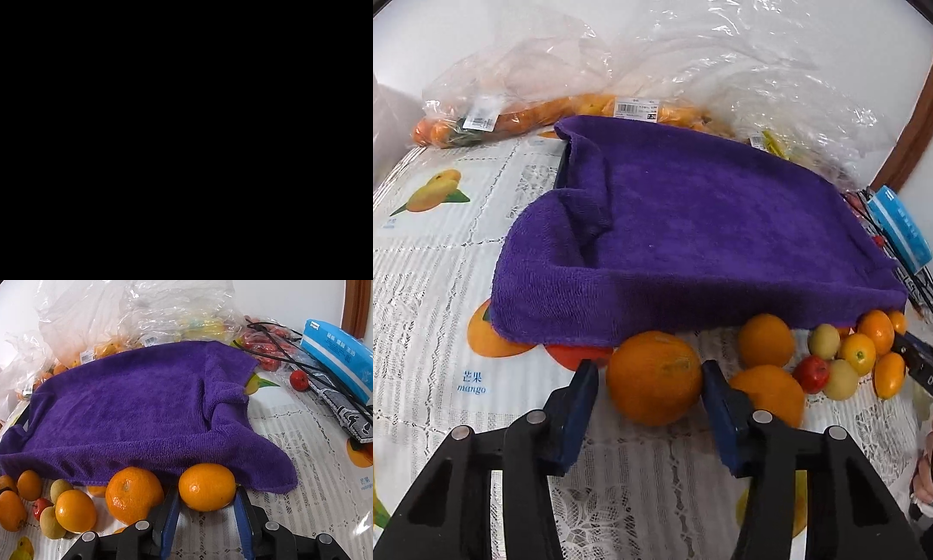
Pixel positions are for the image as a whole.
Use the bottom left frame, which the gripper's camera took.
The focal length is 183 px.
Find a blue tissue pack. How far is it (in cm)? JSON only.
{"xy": [348, 361], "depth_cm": 16.7}
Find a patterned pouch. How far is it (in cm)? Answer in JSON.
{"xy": [351, 418], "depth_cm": 14.2}
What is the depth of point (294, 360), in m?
0.215
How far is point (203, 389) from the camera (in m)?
0.199
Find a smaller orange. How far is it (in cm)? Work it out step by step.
Location: (207, 486)
Edge pixels: (178, 487), (236, 487)
Apparent span = 236 - 178 = 58 px
Real span: about 3.6 cm
Distance = focal length * real span / apparent span = 183 * 3.6 / 58 = 11.4 cm
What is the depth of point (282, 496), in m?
0.123
